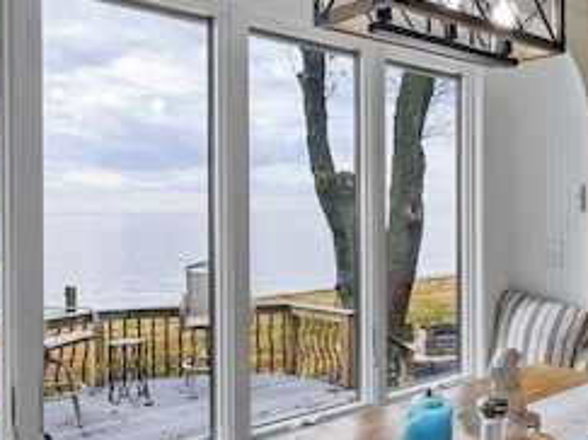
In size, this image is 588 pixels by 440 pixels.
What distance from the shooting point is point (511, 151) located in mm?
3197

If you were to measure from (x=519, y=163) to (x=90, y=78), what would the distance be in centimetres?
190

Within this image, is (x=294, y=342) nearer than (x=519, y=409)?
No

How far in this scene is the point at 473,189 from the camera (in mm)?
3085

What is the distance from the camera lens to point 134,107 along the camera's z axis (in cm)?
228

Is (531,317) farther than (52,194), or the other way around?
(531,317)

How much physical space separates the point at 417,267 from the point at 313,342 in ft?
1.85

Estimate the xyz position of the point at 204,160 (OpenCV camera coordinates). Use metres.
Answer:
(-0.26, -0.19, 2.38)

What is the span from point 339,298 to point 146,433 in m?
0.80

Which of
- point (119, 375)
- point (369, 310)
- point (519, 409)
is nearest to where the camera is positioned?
point (519, 409)

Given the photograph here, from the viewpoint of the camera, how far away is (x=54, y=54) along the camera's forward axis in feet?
7.01

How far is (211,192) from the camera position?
2396 mm

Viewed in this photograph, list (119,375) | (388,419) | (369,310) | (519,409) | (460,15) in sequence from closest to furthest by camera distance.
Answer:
1. (460,15)
2. (519,409)
3. (388,419)
4. (119,375)
5. (369,310)

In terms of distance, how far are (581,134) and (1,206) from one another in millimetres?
2213

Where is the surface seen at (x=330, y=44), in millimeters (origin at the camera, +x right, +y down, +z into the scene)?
(151, -650, 2626)

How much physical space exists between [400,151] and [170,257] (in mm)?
1035

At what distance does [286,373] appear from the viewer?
258 cm

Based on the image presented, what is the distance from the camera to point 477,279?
310cm

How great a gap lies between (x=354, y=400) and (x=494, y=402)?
1270mm

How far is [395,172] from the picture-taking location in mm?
2842

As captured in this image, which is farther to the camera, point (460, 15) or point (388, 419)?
point (388, 419)

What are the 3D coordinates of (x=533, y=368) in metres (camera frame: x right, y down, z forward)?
(0.86, 0.54, 2.40)

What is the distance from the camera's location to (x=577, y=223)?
2955 mm
